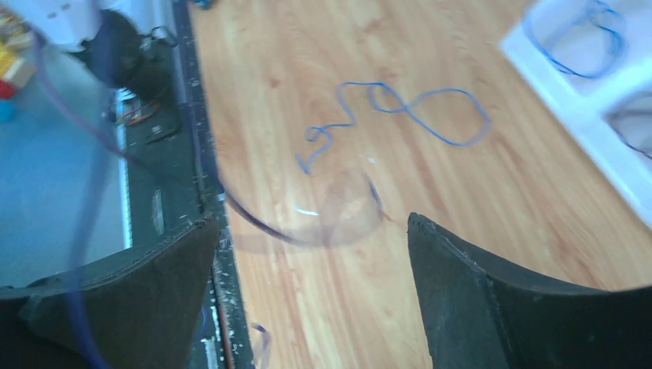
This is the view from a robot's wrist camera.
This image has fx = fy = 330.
Q1. Quick one: fingertip distance to the white three-compartment tray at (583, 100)?
A1. 0.336m

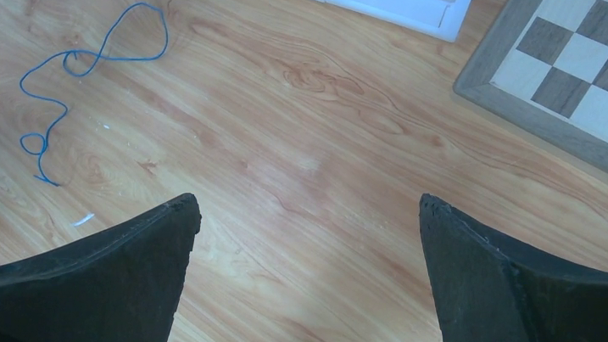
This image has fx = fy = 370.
Q2. Quick one: fingertip distance to the chessboard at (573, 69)?
A2. 0.250m

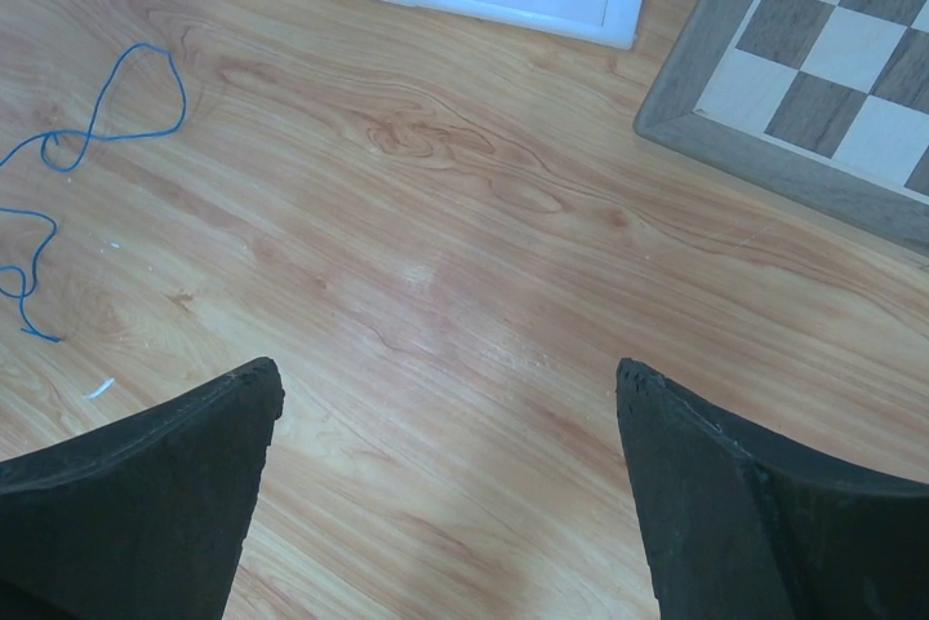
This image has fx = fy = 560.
Q3. Quick one: fingertip distance to the white three-compartment tray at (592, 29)?
A3. 0.203m

